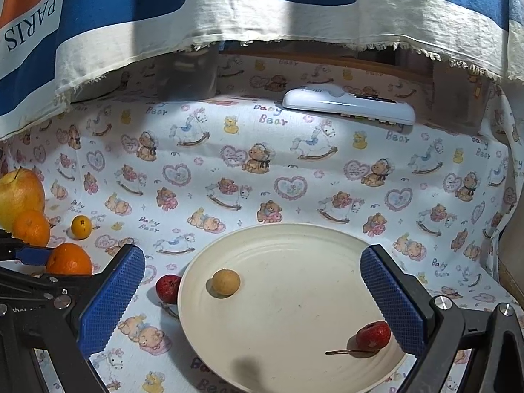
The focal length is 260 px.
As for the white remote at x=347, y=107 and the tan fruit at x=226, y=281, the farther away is the white remote.
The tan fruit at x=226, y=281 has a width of 0.9 inches.
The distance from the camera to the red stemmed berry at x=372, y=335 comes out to 5.6 inches.
